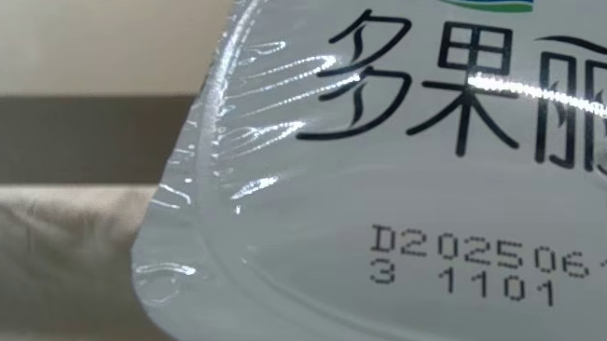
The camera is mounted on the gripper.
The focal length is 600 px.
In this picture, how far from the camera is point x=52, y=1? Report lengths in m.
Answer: 0.423 m
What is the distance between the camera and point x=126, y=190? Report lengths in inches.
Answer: 28.2 in
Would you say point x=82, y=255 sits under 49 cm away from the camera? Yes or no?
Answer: no
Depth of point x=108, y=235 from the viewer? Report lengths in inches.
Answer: 28.7 in
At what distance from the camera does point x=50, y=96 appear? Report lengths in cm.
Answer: 37.2 cm
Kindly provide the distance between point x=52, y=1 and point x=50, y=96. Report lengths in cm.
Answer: 8.5 cm
